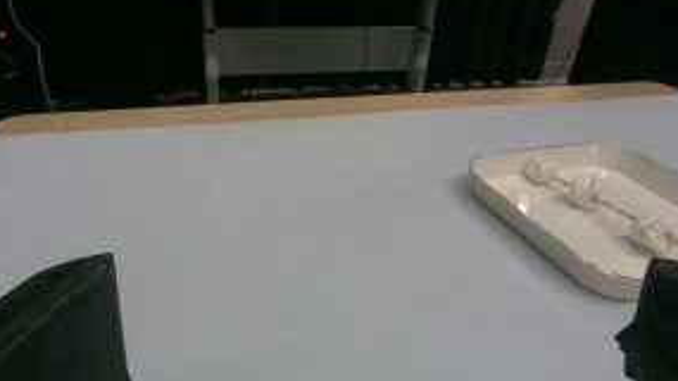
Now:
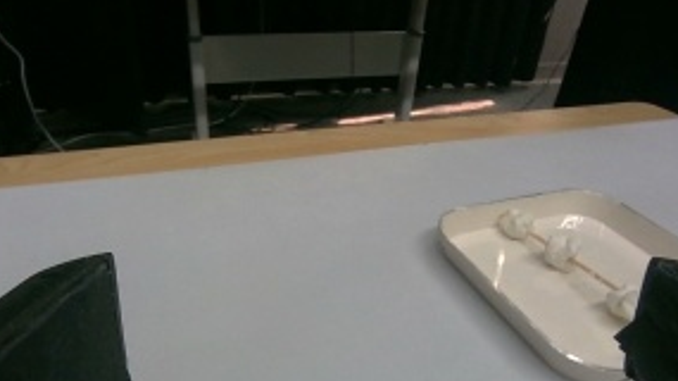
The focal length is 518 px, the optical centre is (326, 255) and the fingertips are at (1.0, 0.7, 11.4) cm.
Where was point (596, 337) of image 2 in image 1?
[620, 259]
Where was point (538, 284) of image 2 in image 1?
[565, 221]
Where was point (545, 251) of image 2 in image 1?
[570, 192]
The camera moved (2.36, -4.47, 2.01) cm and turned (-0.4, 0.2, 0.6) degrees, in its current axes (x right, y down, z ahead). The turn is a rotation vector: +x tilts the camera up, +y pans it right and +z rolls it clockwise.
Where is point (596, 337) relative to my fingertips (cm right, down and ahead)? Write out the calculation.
In image 1: (620, 259)
Lens distortion: small
Without the rotation = (620, 259) rotated by (0.4, -0.2, -0.6) degrees = (618, 252)
Disparity in y = 252 − 337 = -85 px
Pixels from centre = 252 − 255 = -3 px
Depth = (focal length × move down − pixels from centre × move ahead) / disparity = (518 × (-4.47) − (-3) × 2.01) / (-85) = (-2315.46 − (-6.03)) / (-85) = -2309.43 / (-85) = 27.2 cm
Right of the camera = (x − centre x) × depth / focal length = (596 − 326) × 27.2 / 518 = 14.2 cm
Down from the camera = (y − centre y) × depth / focal length = (337 − 255) × 27.2 / 518 = 4.3 cm
From the fingertips = (right, down, depth) − fingertips = (14.2, 4.3, 27.2) − (1.0, 0.7, 11.4) = (13.2, 3.6, 15.8) cm
Would the fingertips close on that exact spot? no
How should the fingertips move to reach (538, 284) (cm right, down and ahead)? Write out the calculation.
In image 1: (565, 221)
Lens distortion: small
Without the rotation = (565, 221) rotated by (0.4, -0.2, -0.6) degrees = (563, 215)
Disparity in y = 215 − 284 = -69 px
Pixels from centre = 215 − 255 = -40 px
Depth = (focal length × move down − pixels from centre × move ahead) / disparity = (518 × (-4.47) − (-40) × 2.01) / (-69) = (-2315.46 − (-80.4)) / (-69) = -2235.06 / (-69) = 32.4 cm
Right of the camera = (x − centre x) × depth / focal length = (538 − 326) × 32.4 / 518 = 13.3 cm
Down from the camera = (y − centre y) × depth / focal length = (284 − 255) × 32.4 / 518 = 1.8 cm
From the fingertips = (right, down, depth) − fingertips = (13.3, 1.8, 32.4) − (1.0, 0.7, 11.4) = (12.3, 1.1, 21.0) cm
Would the fingertips close on that exact spot? no
